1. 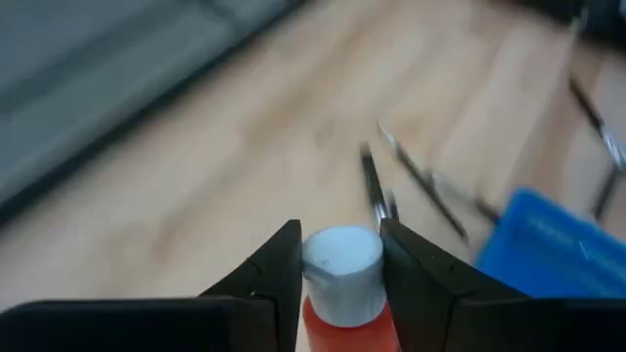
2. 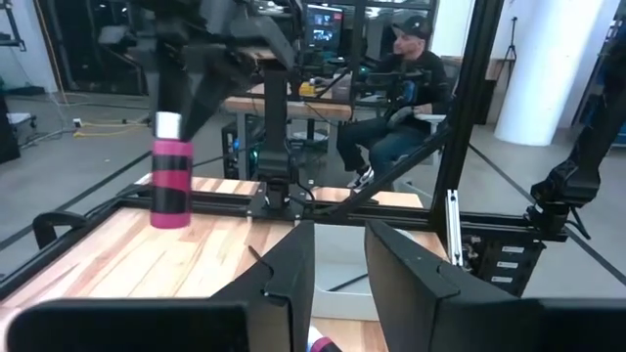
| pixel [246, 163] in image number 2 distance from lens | 2061 millimeters |
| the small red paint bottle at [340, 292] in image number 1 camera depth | 87 millimeters |
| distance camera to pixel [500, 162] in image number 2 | 3627 millimeters |
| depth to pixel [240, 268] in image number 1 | 70 millimeters |
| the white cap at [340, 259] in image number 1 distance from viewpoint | 88 millimeters |
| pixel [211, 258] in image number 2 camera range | 588 millimeters |
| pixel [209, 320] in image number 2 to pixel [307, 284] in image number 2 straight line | 46 millimeters |
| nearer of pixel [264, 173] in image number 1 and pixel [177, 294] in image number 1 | pixel [177, 294] in image number 1 |
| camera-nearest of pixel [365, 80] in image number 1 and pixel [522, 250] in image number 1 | pixel [522, 250] in image number 1 |
